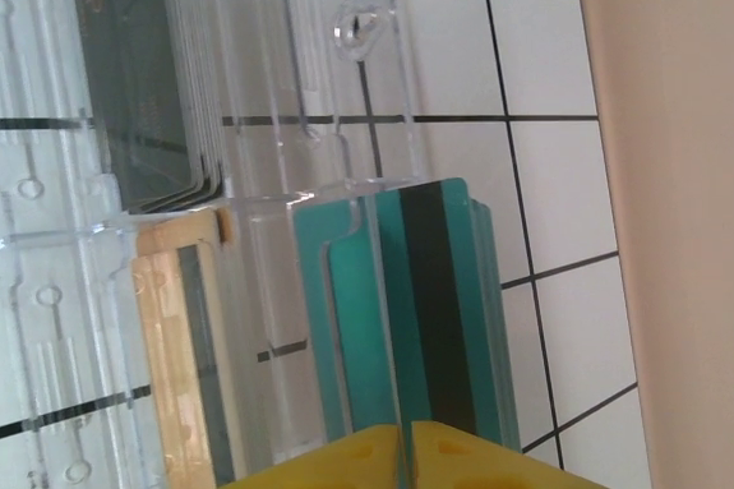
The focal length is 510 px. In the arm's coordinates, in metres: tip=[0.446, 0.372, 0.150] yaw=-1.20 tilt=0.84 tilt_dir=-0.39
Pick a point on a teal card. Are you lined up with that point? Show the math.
Teal card: pixel (434, 310)
Where the gripper would land if it went straight down: (201, 384)
Offset right in the image ~ 0.014 m
Offset up in the image ~ 0.026 m
Image right, in the arm's axes = (cos(yaw), sin(yaw)) = (cos(-1.20), sin(-1.20)) = (0.362, -0.932)
Image up, in the arm's axes = (-sin(yaw), cos(yaw)) = (0.932, 0.362)
Move = offset right * image right + offset up * image up = 0.014 * (0.362, -0.932) + 0.026 * (0.932, 0.362) = (0.029, -0.004) m
Goal = tip + move = (0.446, 0.372) + (0.029, -0.004) = (0.475, 0.368) m
Distance to move = sqrt(0.029**2 + (-0.004)**2) = 0.029 m
Lined up (within 0.02 m)? 0.029 >= 0.02, so no
